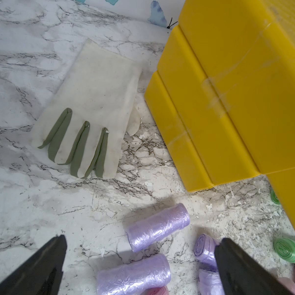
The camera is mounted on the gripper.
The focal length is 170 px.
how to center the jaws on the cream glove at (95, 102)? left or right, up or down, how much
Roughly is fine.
82 mm to the left; 23 mm up.
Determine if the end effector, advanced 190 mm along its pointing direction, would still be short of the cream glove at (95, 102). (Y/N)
Y.
